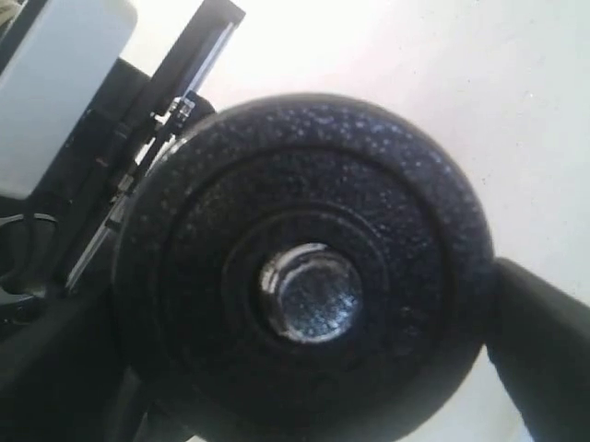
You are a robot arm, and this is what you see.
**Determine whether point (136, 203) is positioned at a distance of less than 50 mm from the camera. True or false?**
false

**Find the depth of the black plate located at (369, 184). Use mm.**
91 mm

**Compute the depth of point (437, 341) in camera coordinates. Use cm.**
9.6 cm

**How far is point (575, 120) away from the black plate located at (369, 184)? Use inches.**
7.2 in

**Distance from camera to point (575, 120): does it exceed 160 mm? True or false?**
true

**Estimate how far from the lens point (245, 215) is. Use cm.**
9.1 cm

